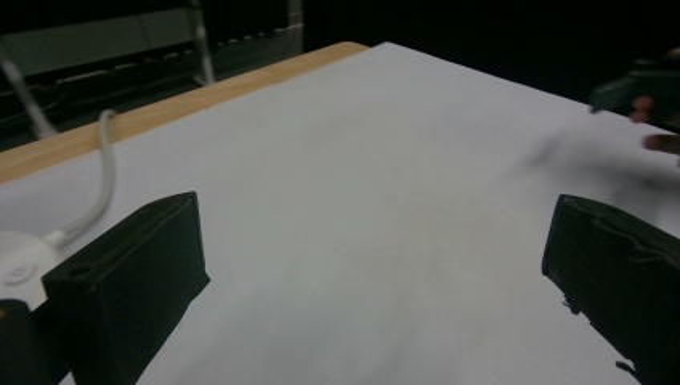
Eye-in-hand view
Say which is nearer to the lens: the spot at (77,196) or the spot at (400,34). the spot at (77,196)
Please identify which of the spot at (138,37) and the spot at (106,193) is nearest the camera. the spot at (106,193)
Which sits in front relative to the camera, the spot at (462,129) or the spot at (74,206)? the spot at (74,206)
Find the depth of the spot at (61,32). about 130.2 centimeters
How far is it from the spot at (138,37) over to the spot at (77,196)? about 149.5 centimeters
distance from the spot at (400,34) to the spot at (106,193)? about 93.2 centimeters
